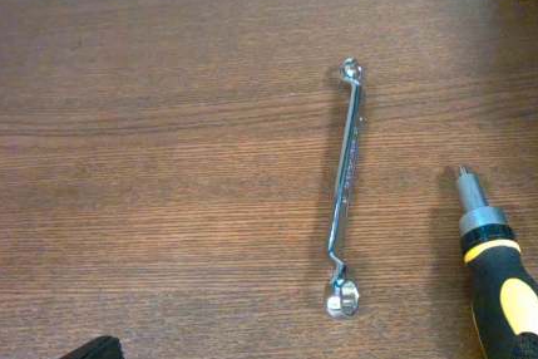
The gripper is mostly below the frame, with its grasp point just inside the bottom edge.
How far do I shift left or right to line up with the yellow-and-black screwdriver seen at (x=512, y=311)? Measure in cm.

Right: 7.6 cm

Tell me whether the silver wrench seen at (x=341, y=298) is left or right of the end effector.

Right

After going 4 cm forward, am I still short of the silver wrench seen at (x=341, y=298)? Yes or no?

Yes

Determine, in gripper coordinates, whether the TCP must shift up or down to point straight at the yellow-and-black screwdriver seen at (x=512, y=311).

Down

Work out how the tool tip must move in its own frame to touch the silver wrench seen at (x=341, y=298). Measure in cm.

Right: 1.1 cm; down: 4.9 cm; forward: 8.5 cm

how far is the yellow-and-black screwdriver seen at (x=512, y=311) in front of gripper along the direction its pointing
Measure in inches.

About 2.1 in

